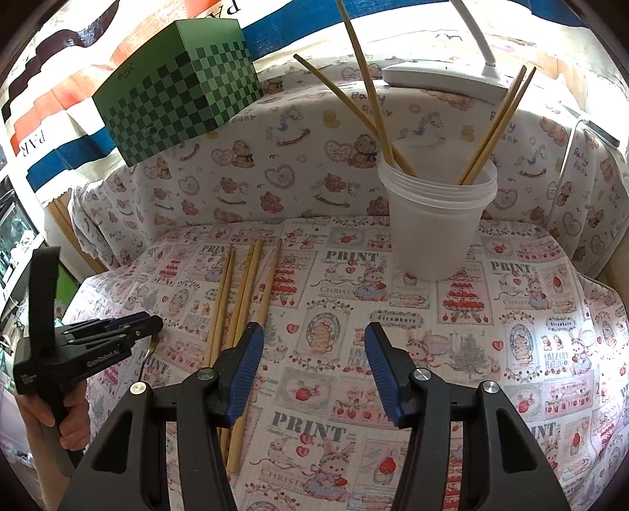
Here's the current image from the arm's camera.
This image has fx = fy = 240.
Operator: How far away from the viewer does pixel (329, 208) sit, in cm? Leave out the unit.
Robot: 28.2
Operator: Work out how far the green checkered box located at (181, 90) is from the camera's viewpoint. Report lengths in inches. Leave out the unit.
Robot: 6.4
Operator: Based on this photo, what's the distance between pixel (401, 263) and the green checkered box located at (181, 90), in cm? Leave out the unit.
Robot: 27.6
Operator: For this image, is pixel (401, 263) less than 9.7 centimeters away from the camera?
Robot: no
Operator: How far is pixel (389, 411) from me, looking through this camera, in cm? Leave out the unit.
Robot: 7.1
